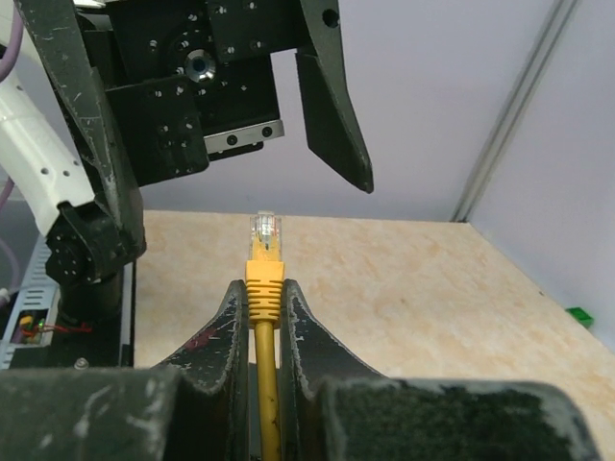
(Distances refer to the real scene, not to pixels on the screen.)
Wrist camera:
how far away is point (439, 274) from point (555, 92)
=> 410 millimetres
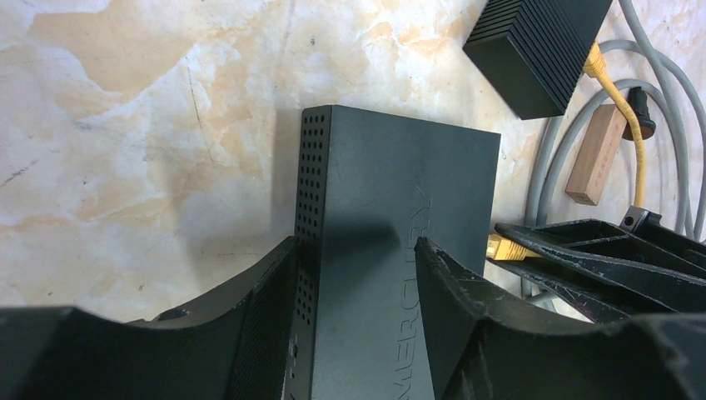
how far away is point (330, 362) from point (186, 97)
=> 115 millimetres
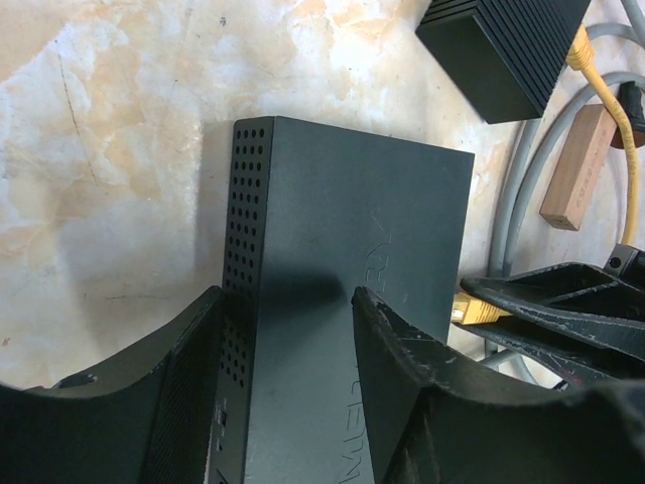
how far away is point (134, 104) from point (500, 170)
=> 193 millimetres
